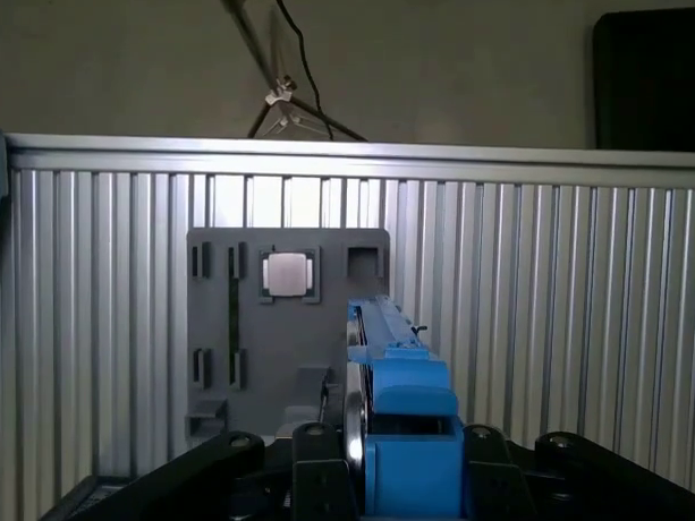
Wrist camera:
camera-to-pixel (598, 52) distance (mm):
1211
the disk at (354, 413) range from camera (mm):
108
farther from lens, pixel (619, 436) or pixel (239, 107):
pixel (239, 107)
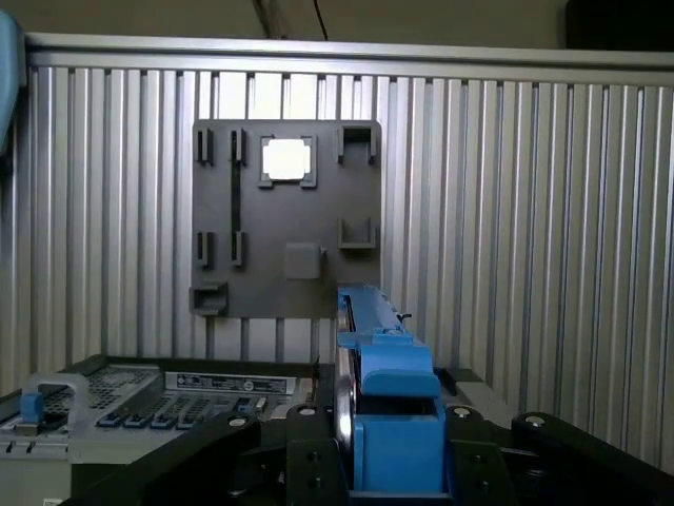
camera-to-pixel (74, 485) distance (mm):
303
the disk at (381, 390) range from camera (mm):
102
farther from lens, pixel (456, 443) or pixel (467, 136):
pixel (467, 136)
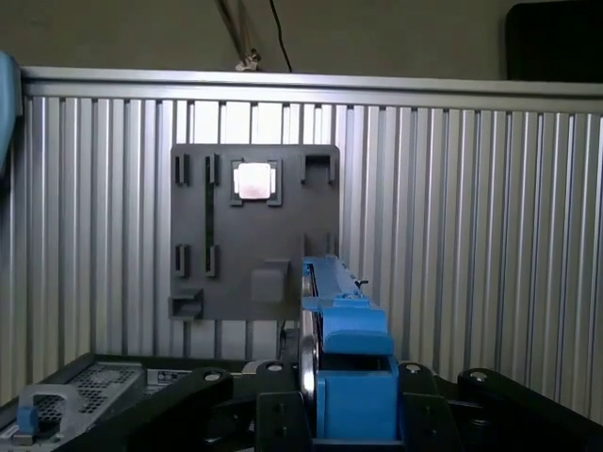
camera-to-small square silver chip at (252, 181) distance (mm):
438
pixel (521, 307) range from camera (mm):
468
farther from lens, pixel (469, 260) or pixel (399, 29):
pixel (399, 29)
